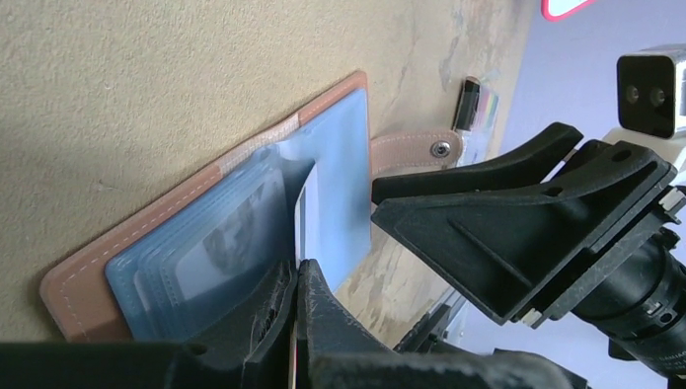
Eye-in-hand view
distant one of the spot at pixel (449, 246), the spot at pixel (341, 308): The spot at pixel (449, 246).
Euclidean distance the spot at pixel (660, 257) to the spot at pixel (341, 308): 8 inches.
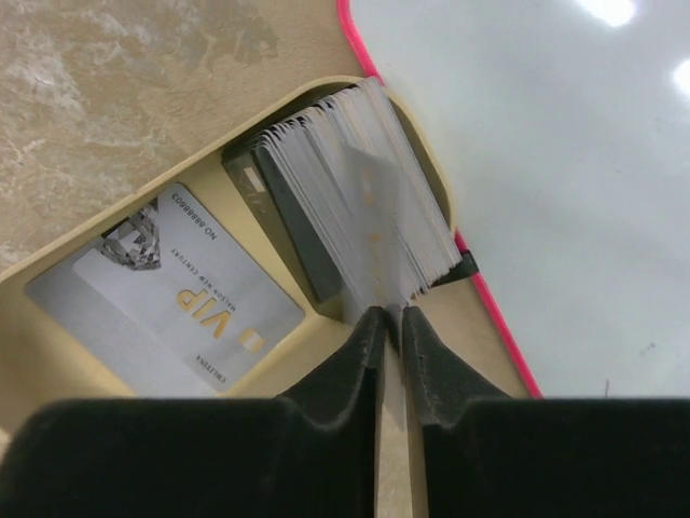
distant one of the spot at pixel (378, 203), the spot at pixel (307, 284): The spot at pixel (307, 284).
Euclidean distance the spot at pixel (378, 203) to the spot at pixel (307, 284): 2 inches.
